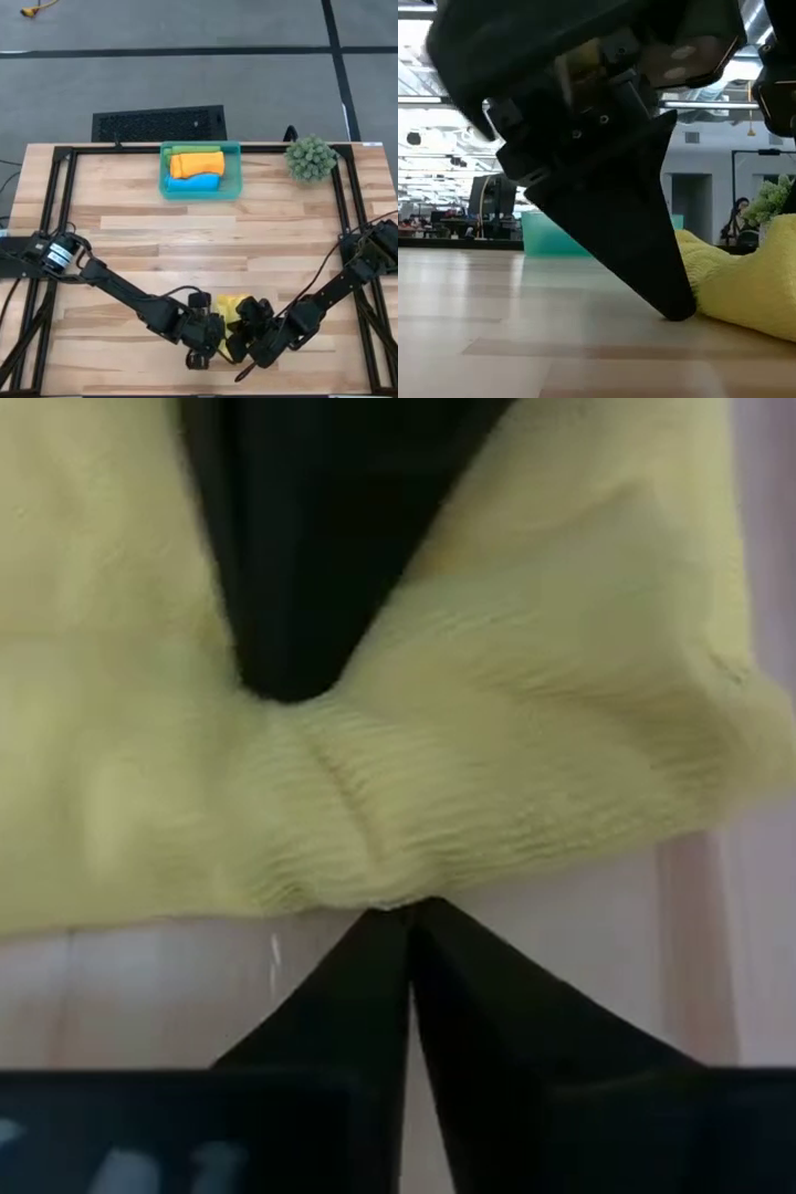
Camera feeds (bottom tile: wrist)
lateral and vertical gripper move to the yellow towel located at column 288, row 819 = left 1.7 centimetres / up 2.1 centimetres
